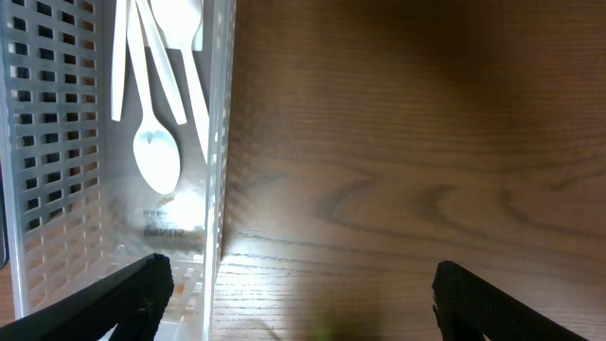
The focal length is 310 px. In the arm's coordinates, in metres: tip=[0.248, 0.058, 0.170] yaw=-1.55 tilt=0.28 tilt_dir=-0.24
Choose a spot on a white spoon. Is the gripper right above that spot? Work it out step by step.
White spoon: pixel (154, 145)
Going straight down, the gripper lands at: (285, 175)
Gap right in the picture ≈ -0.110 m
Gap up in the picture ≈ 0.028 m
Picture right, in the arm's axes = (cos(yaw), sin(yaw)) = (cos(-1.55), sin(-1.55)) = (0.021, -1.000)
Picture up, in the arm's axes = (-sin(yaw), cos(yaw)) = (1.000, 0.021)
Move = gap right * picture right + gap up * picture up = -0.110 * (0.021, -1.000) + 0.028 * (1.000, 0.021) = (0.026, 0.111) m
New position = tip + move = (0.248, 0.058) + (0.026, 0.111) = (0.274, 0.169) m
Distance to move = sqrt(0.026^2 + 0.111^2) = 0.114 m
Lined up (within 0.02 m)? 0.114 >= 0.02, so no
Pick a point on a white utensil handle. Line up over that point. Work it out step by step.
White utensil handle: pixel (158, 52)
Going straight down, the gripper lands at: (285, 175)
Gap right in the picture ≈ -0.102 m
Gap up in the picture ≈ 0.102 m
Picture right, in the arm's axes = (cos(yaw), sin(yaw)) = (cos(-1.55), sin(-1.55)) = (0.021, -1.000)
Picture up, in the arm's axes = (-sin(yaw), cos(yaw)) = (1.000, 0.021)
Move = gap right * picture right + gap up * picture up = -0.102 * (0.021, -1.000) + 0.102 * (1.000, 0.021) = (0.100, 0.104) m
New position = tip + move = (0.248, 0.058) + (0.100, 0.104) = (0.348, 0.162) m
Distance to move = sqrt(0.100^2 + 0.104^2) = 0.144 m
Already lined up (within 0.02 m)? 0.144 >= 0.02, so no
